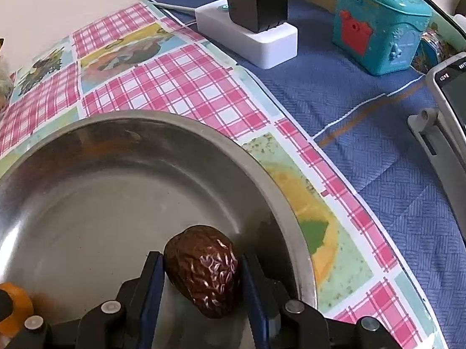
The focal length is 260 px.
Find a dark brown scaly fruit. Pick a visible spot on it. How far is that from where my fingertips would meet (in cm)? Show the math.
Where the fingertips would meet: at (201, 263), depth ≈ 12.9 cm
Dark brown scaly fruit: at (199, 257), depth ≈ 10.8 cm
Ahead = object depth − fingertip depth = 10.8 − 12.9 = -2.1 cm
Right of the fingertips ≈ -0.1 cm
Down from the fingertips ≈ -0.9 cm
Distance = √(ahead² + right² + down²) = √((-2.1)² + (-0.1)² + (-0.9)²) = 2.3 cm
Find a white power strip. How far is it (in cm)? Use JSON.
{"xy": [271, 47], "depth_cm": 19.0}
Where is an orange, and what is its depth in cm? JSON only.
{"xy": [10, 326], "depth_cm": 11.4}
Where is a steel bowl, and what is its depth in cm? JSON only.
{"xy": [70, 223], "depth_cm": 16.7}
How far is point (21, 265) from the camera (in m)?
0.157
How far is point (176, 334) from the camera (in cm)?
12.4
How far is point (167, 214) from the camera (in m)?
0.155
